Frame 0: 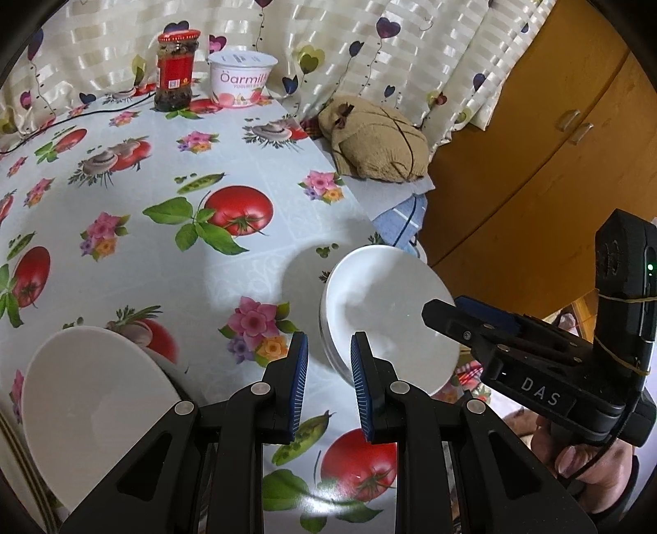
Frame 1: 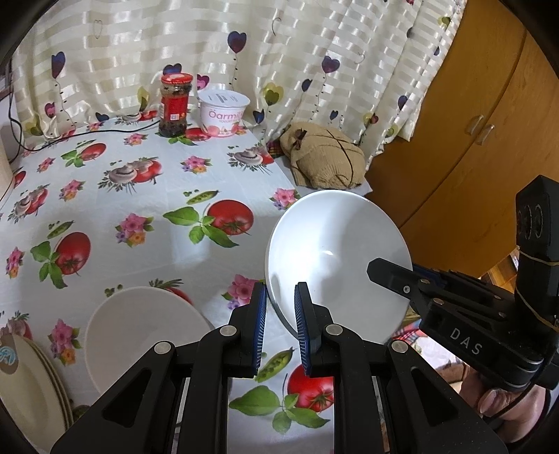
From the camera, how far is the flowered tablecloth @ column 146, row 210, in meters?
In camera coordinates, the flowered tablecloth @ column 146, row 210 has a depth of 0.267 metres.

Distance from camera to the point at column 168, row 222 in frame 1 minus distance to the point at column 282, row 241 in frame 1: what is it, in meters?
Compared with the point at column 282, row 241 in frame 1, the point at column 168, row 222 in frame 1 is farther from the lens by 0.121 metres.

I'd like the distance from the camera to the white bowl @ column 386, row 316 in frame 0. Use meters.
The range from the camera to the white bowl @ column 386, row 316 in frame 0 is 0.183 metres.

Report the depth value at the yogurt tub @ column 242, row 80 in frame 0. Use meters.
In camera coordinates, the yogurt tub @ column 242, row 80 in frame 0 has a depth of 0.279 metres.

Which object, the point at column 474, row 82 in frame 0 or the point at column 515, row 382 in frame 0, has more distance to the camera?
Out of the point at column 474, row 82 in frame 0 and the point at column 515, row 382 in frame 0, the one further from the camera is the point at column 474, row 82 in frame 0.

